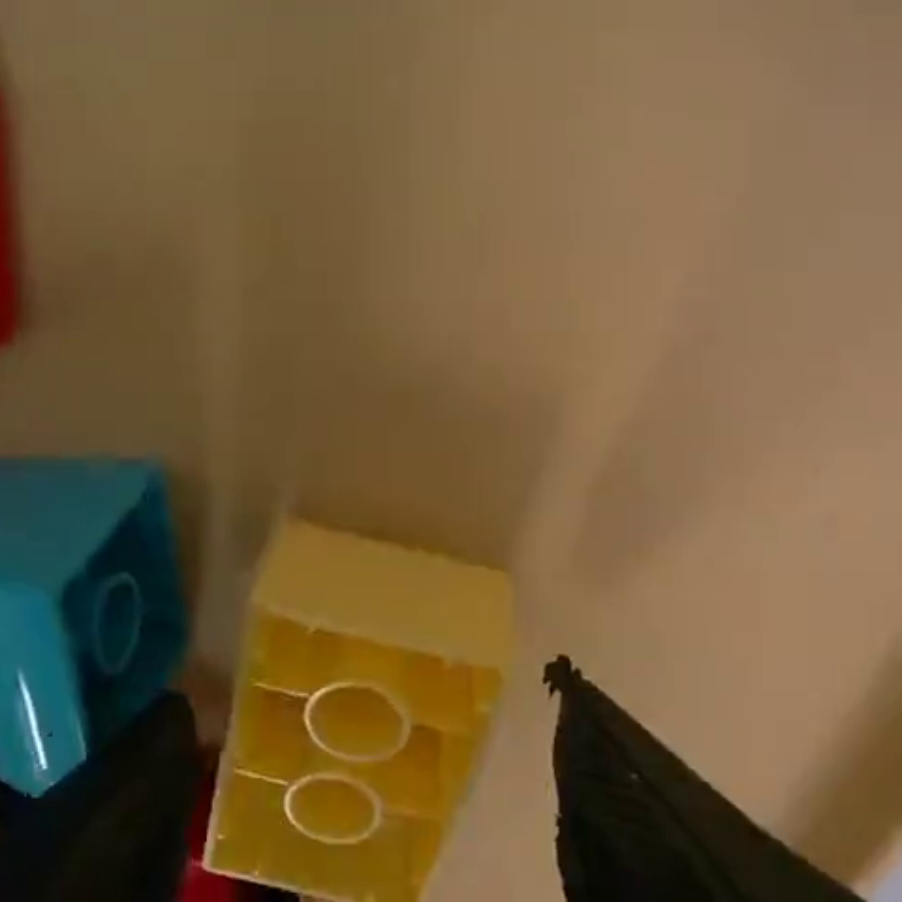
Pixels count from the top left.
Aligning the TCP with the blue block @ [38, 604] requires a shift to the left.
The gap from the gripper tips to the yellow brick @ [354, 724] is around 0.3 centimetres.
